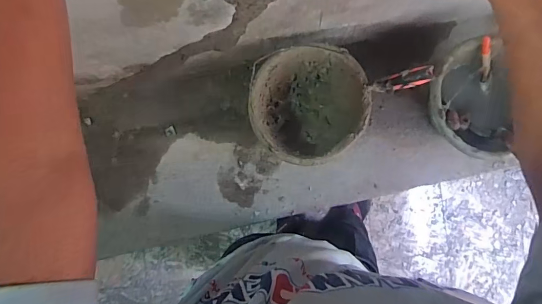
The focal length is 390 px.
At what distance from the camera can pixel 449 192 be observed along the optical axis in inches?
60.90

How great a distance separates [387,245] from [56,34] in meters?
1.510

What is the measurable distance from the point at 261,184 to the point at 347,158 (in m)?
0.226

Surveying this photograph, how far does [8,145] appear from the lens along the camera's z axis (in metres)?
0.205

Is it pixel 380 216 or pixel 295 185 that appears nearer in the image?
pixel 295 185

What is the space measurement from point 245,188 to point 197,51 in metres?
0.354

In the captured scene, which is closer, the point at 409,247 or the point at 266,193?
the point at 266,193

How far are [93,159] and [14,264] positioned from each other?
2.720ft

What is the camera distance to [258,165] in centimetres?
97.0

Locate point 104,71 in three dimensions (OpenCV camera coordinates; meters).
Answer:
(-0.371, -0.179, 0.857)

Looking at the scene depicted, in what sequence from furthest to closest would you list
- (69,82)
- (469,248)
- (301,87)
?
(469,248), (301,87), (69,82)

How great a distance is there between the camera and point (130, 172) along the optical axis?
3.229 feet

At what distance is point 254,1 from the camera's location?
67.6 cm

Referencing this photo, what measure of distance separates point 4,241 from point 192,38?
2.072 feet

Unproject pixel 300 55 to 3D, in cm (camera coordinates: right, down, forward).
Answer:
(6.4, -21.2, 84.3)

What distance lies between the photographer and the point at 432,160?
971 millimetres

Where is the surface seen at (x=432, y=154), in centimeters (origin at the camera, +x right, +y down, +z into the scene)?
(40.6, 0.7, 97.0)

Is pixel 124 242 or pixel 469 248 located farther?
pixel 469 248

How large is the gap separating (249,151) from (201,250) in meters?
0.720

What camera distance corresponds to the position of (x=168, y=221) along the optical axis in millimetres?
992

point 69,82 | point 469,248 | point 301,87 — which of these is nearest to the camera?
point 69,82

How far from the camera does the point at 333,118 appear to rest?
0.941 m

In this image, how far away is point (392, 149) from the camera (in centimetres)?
97.7
